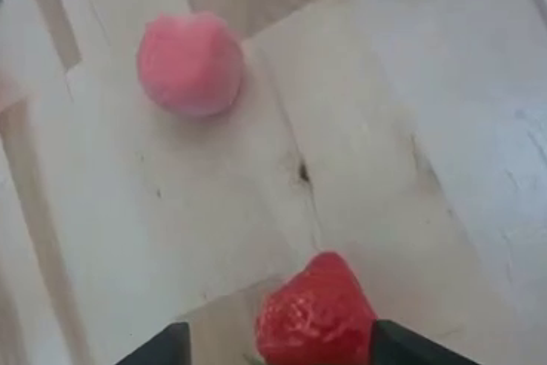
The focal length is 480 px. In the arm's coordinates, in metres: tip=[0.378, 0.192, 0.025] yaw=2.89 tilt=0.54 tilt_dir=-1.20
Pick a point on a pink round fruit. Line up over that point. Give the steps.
Pink round fruit: pixel (190, 61)
Going straight down, the gripper lands at: (288, 335)
Gap right in the image ≈ -0.028 m
Gap up in the image ≈ 0.073 m
Image right, in the arm's axes = (cos(yaw), sin(yaw)) = (cos(2.89), sin(2.89)) = (-0.969, 0.249)
Image up, in the arm's axes = (-sin(yaw), cos(yaw)) = (-0.249, -0.969)
Move = gap right × image right + gap up × image up = -0.028 × (-0.969, 0.249) + 0.073 × (-0.249, -0.969) = (0.009, -0.078) m
New position = tip + move = (0.378, 0.192) + (0.009, -0.078) = (0.387, 0.114) m
Distance to move = √(0.009² + (-0.078)²) = 0.079 m
Already lined up (within 0.02 m)? 0.079 ≥ 0.02, so no
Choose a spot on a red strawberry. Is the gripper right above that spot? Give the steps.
Red strawberry: pixel (317, 315)
Going straight down, the gripper lands at: (288, 335)
Gap right in the image ≈ 0.007 m
Gap up in the image ≈ 0.005 m
Image right, in the arm's axes = (cos(yaw), sin(yaw)) = (cos(2.89), sin(2.89)) = (-0.969, 0.249)
Image up, in the arm's axes = (-sin(yaw), cos(yaw)) = (-0.249, -0.969)
Move = gap right × image right + gap up × image up = 0.007 × (-0.969, 0.249) + 0.005 × (-0.249, -0.969) = (-0.008, -0.003) m
New position = tip + move = (0.378, 0.192) + (-0.008, -0.003) = (0.370, 0.189) m
Distance to move = √((-0.008)² + (-0.003)²) = 0.009 m
Lined up (within 0.02 m)? 0.009 < 0.02, so yes
